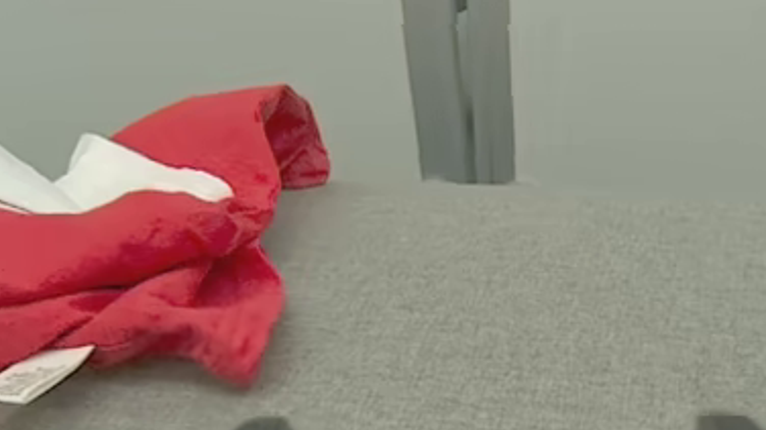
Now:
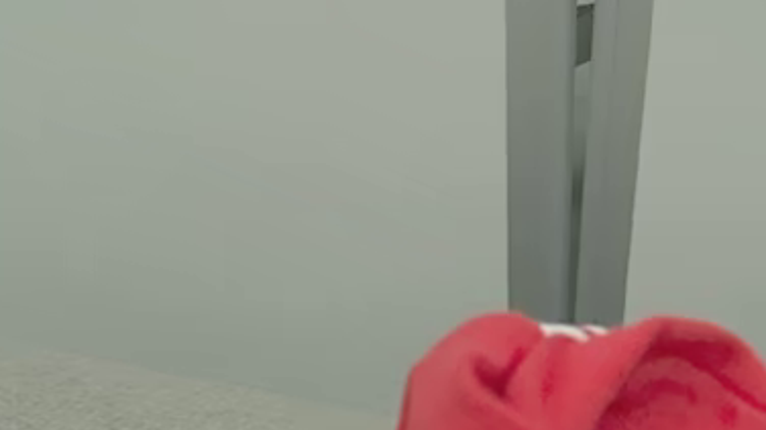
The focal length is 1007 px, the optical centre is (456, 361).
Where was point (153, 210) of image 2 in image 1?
[109, 104]
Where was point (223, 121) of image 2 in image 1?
[164, 12]
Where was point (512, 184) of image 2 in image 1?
[413, 34]
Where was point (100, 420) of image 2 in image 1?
hidden
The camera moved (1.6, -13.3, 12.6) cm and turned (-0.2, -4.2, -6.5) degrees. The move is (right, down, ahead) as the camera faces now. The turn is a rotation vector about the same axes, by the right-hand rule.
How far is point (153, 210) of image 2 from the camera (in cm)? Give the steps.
Same point in image 1: (109, 104)
Lens distortion: small
Corrected for the turn = (109, 104) rotated by (0.2, 4.2, 6.5) degrees = (220, 73)
Disparity in y = 73 - 210 = -137 px
Pixels from centre = 73 - 361 = -288 px
Depth = (focal length * move down - pixels from centre * move ahead) / disparity = (1007 * (-13.3) - (-288) * 12.6) / (-137) = (-13393.1 - (-3628.8)) / (-137) = -9764.3 / (-137) = 71.3 cm
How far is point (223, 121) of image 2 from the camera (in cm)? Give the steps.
Same point in image 1: (164, 12)
Lens distortion: small
Corrected for the turn = (164, 12) rotated by (0.2, 4.2, 6.5) degrees = (283, -12)
Disparity in y = -12 - 121 = -133 px
Pixels from centre = -12 - 361 = -373 px
Depth = (focal length * move down - pixels from centre * move ahead) / disparity = (1007 * (-13.3) - (-373) * 12.6) / (-133) = (-13393.1 - (-4699.8)) / (-133) = -8693.3 / (-133) = 65.4 cm
